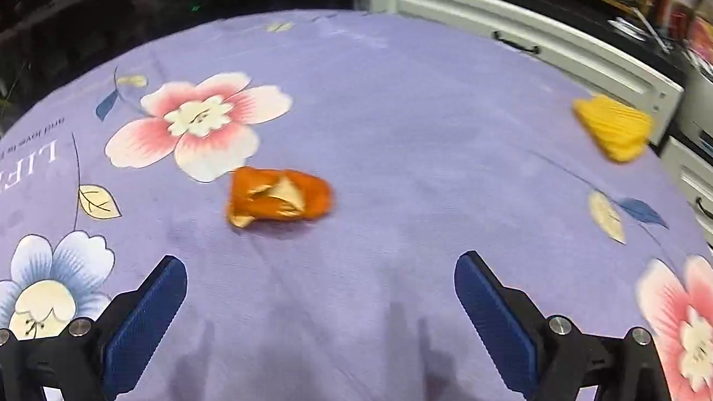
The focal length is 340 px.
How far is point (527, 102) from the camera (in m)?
0.276
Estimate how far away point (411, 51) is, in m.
0.353
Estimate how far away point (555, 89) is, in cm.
29.7
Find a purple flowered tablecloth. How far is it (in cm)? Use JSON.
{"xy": [375, 134], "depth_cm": 24.6}
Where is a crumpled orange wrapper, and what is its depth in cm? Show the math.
Position in the image: (279, 199)
Edge pixels: (229, 197), (332, 197)
Apparent size = 332 - 229 = 103 px
Real size ≈ 5.9 cm
Depth = focal length × real size / apparent size = 340 × 5.9 / 103 = 19.5 cm
